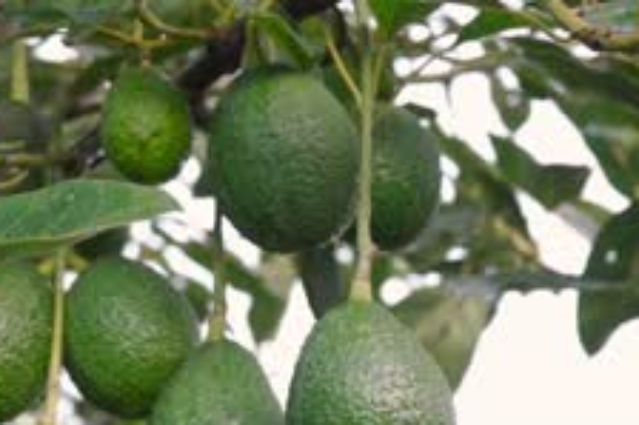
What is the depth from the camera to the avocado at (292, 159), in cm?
118.5
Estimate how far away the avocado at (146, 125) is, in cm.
120.8
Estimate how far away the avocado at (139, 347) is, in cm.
123.3
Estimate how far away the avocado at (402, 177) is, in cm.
127.8
